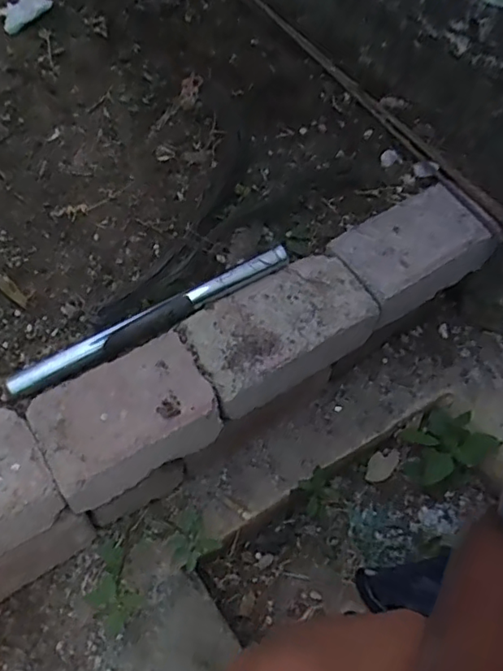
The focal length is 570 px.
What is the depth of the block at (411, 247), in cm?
70.6
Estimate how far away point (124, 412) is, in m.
0.548
